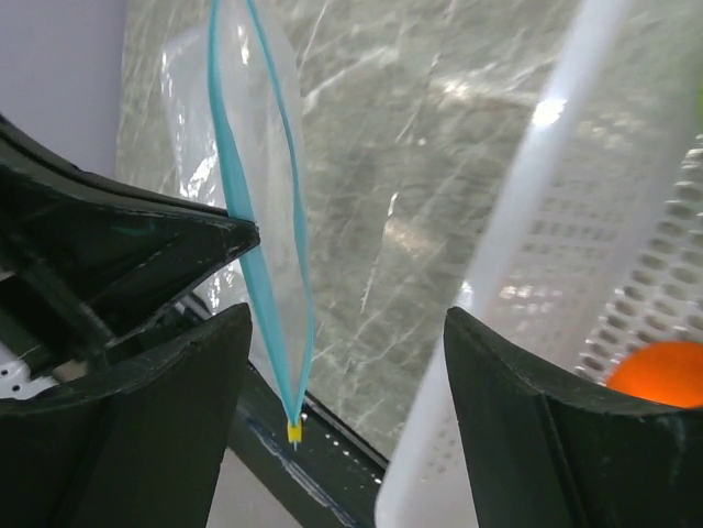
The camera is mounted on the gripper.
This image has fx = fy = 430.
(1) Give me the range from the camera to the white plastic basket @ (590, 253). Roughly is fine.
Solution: 22 cm
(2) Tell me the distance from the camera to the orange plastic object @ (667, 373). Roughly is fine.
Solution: 19 cm
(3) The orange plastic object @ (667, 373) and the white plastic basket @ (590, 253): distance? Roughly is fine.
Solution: 6 cm
